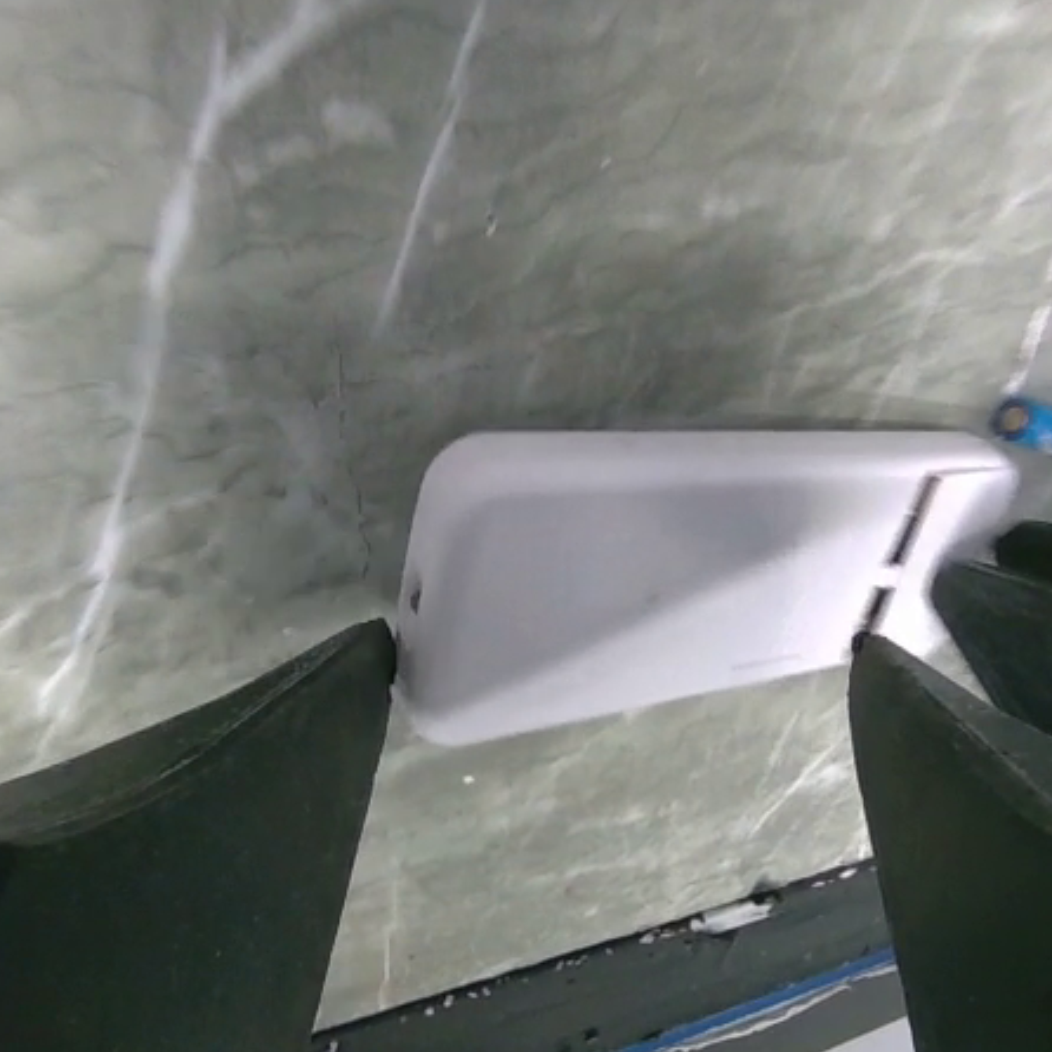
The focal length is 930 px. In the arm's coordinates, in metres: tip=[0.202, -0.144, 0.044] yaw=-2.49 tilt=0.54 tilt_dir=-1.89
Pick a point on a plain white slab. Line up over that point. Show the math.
Plain white slab: pixel (595, 574)
Going straight down, the gripper lands at: (595, 611)
Gap right in the image ≈ 0.000 m
Gap up in the image ≈ 0.007 m
Image right, in the arm's axes = (cos(yaw), sin(yaw)) = (cos(-2.49), sin(-2.49)) = (-0.795, -0.606)
Image up, in the arm's axes = (-sin(yaw), cos(yaw)) = (0.606, -0.795)
Move = gap right × image right + gap up × image up = 0.000 × (-0.795, -0.606) + 0.007 × (0.606, -0.795) = (0.004, -0.006) m
New position = tip + move = (0.202, -0.144) + (0.004, -0.006) = (0.206, -0.150) m
Distance to move = √(0.004² + (-0.006)²) = 0.007 m
Lined up to begin with (within 0.02 m)? 0.007 < 0.02, so yes
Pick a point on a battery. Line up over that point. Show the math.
Battery: pixel (1034, 425)
Going straight down, the gripper lands at: (595, 611)
Gap right in the image ≈ 0.113 m
Gap up in the image ≈ 0.004 m
Image right, in the arm's axes = (cos(yaw), sin(yaw)) = (cos(-2.49), sin(-2.49)) = (-0.795, -0.606)
Image up, in the arm's axes = (-sin(yaw), cos(yaw)) = (0.606, -0.795)
Move = gap right × image right + gap up × image up = 0.113 × (-0.795, -0.606) + 0.004 × (0.606, -0.795) = (-0.087, -0.072) m
New position = tip + move = (0.202, -0.144) + (-0.087, -0.072) = (0.115, -0.216) m
Distance to move = √((-0.087)² + (-0.072)²) = 0.113 m
Lined up to begin with (within 0.02 m)? 0.113 ≥ 0.02, so no
